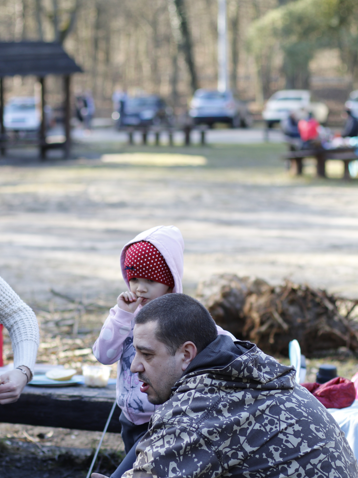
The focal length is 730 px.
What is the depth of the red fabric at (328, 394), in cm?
297.3
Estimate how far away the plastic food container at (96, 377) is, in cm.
369.7
